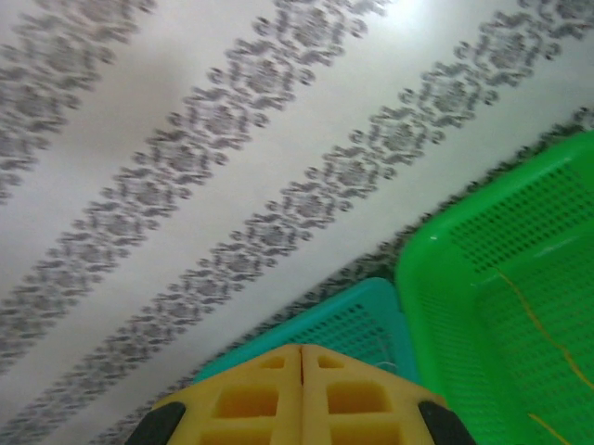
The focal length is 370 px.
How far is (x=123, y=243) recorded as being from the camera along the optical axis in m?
0.433

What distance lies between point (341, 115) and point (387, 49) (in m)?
0.070

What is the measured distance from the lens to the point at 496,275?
0.411m

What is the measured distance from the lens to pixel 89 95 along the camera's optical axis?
1.116 feet

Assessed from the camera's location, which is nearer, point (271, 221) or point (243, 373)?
point (243, 373)

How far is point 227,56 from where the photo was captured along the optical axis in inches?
12.78

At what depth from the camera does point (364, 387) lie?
71 mm

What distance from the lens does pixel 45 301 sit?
0.481 metres

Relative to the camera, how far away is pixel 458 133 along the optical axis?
368 mm

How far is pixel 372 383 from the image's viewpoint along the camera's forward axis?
0.231 feet

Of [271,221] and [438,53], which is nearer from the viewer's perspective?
[438,53]

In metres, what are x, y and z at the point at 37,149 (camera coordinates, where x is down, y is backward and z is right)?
(-0.078, -0.367, -0.264)

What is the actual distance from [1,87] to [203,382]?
1.313 ft

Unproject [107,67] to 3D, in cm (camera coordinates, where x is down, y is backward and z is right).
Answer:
(-14.4, -32.7, -17.2)

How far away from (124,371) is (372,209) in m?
0.456

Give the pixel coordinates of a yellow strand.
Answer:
[543,329]

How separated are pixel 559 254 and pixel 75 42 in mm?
509

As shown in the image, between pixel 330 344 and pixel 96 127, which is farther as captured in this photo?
pixel 330 344
